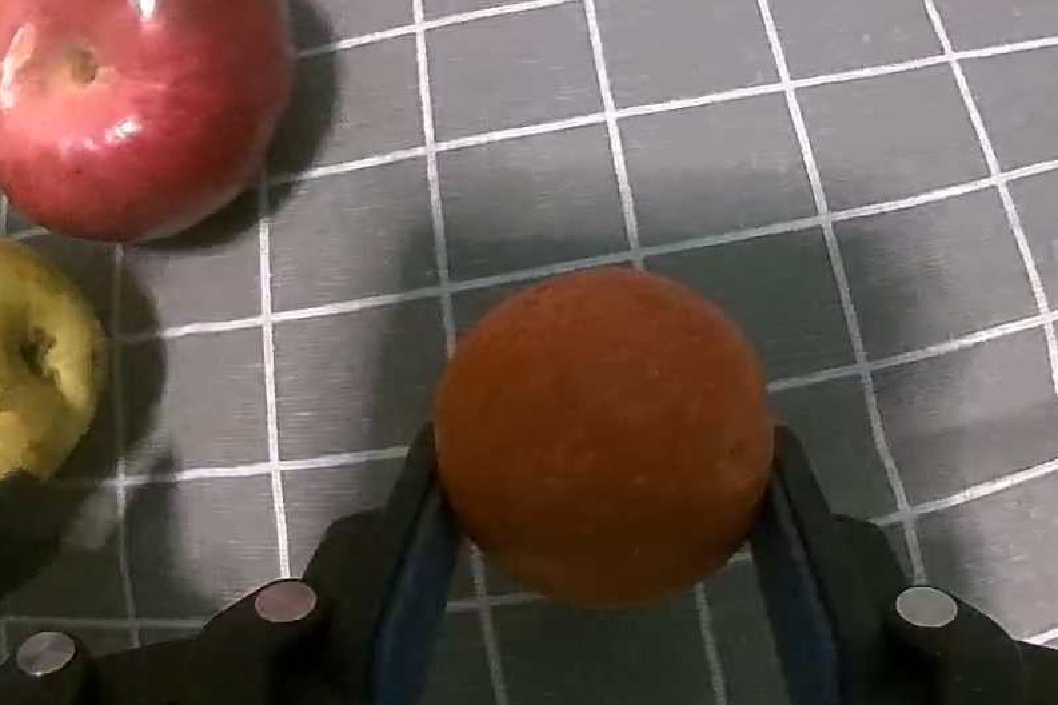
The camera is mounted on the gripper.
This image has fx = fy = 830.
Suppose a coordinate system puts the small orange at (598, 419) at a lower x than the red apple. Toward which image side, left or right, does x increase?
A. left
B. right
A
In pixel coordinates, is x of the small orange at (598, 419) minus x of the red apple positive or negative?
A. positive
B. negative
A
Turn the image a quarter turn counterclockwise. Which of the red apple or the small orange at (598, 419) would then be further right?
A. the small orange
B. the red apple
A
